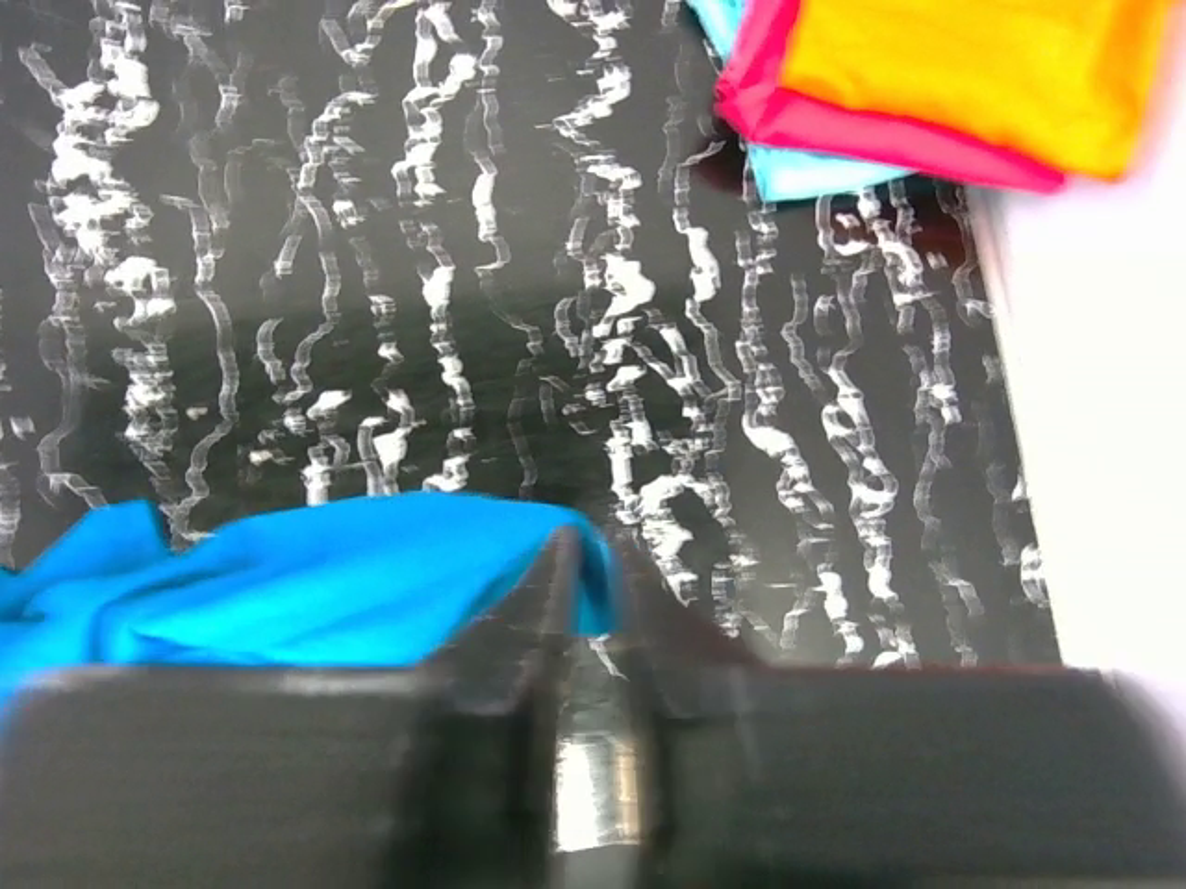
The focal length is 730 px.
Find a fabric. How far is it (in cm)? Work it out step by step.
Pixel: (1057, 82)
Edges: (790, 89), (1149, 89)
Apparent size = 1149 - 790 = 359 px
Real size ≈ 21.1 cm
Depth = focal length · real size / apparent size = 730 · 21.1 / 359 = 42.9 cm
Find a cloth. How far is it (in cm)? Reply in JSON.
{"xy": [784, 175], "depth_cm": 49.0}
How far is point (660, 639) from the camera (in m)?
0.09
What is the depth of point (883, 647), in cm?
46.3
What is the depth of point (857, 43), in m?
0.44
